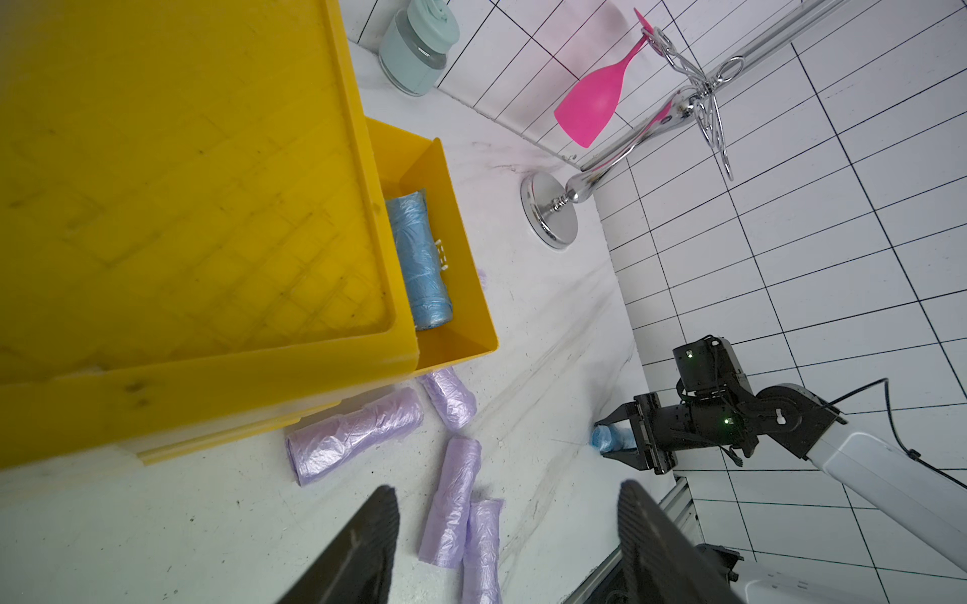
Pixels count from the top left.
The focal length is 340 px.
1. How far away from the viewer does the blue roll at (431,307) sit?
around 27.9 cm
2. Check: the blue roll at (431,307) lies to the left of the end effector?
yes
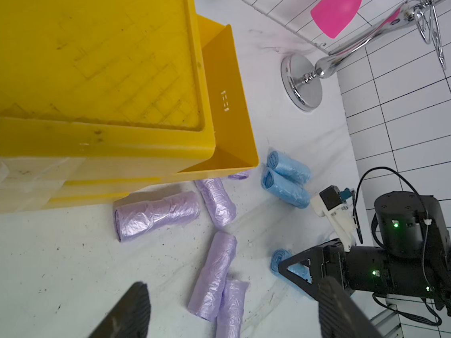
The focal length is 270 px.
3. How far away from the viewer does the blue roll at (285,165) sit?
around 53.0 cm
4. Check: the blue roll at (285,165) lies to the left of the end effector?
no
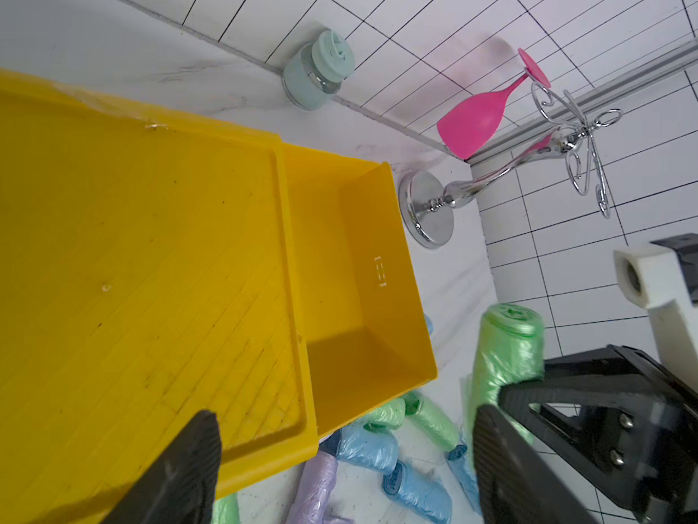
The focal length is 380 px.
5. How far away from the viewer does the light green roll at (224,513) sit?
around 33.5 cm
6. Check: the light green roll at (224,513) lies to the left of the end effector?
yes
